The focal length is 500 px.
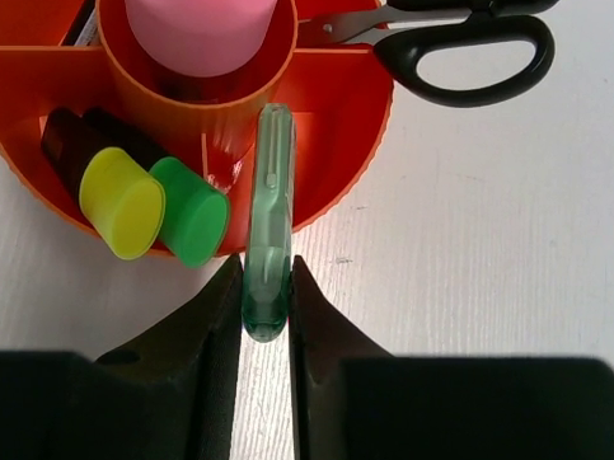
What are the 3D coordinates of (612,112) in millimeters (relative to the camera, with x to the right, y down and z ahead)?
(200, -77, 329)

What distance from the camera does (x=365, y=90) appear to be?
7.93 inches

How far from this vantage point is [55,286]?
0.24m

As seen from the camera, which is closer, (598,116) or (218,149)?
(218,149)

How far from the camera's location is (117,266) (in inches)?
9.75

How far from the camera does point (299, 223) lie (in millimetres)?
183

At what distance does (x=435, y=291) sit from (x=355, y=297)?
0.05 metres

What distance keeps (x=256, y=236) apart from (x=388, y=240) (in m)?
0.16

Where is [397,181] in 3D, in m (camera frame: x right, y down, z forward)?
(0.052, -0.028, 0.288)

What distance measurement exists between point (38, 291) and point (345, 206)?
0.16 m

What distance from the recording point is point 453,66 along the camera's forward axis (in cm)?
30.5

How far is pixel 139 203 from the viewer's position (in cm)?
14.3

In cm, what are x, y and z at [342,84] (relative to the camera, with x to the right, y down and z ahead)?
(1.5, -6.1, 20.6)

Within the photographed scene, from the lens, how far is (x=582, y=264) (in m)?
0.31

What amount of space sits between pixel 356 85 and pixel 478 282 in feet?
0.49

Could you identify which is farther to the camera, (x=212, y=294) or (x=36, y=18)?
(x=36, y=18)

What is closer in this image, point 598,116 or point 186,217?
point 186,217

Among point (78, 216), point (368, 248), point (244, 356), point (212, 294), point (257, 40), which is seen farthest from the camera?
point (368, 248)

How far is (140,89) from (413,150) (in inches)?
7.37

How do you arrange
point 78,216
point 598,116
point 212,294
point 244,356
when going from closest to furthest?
1. point 212,294
2. point 78,216
3. point 244,356
4. point 598,116

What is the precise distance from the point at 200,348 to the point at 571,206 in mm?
297

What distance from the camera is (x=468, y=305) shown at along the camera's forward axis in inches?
11.40

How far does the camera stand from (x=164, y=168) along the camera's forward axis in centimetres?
15.8
